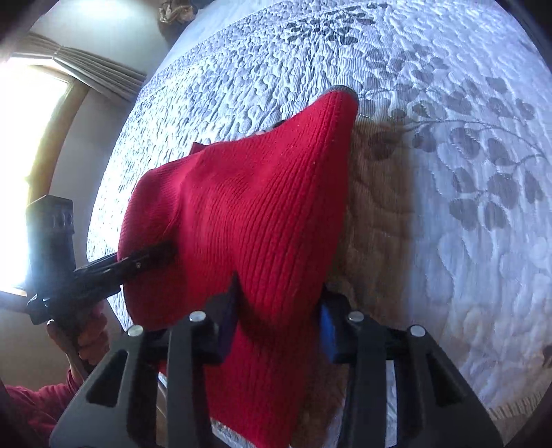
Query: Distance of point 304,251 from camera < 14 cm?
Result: Yep
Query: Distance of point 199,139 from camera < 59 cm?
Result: Yep
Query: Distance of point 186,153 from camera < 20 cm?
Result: Nope
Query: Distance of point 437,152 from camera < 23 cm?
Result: Yep
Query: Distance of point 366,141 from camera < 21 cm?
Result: Yep
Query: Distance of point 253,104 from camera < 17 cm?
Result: Nope
